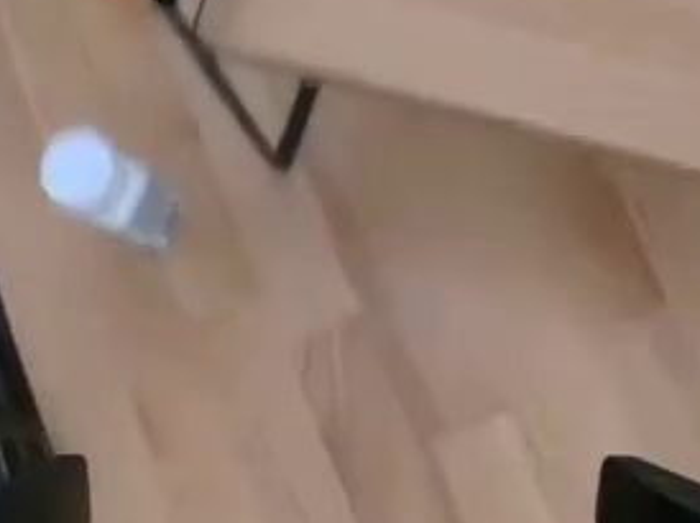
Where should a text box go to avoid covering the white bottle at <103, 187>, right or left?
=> right
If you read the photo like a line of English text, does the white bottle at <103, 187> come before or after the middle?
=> before
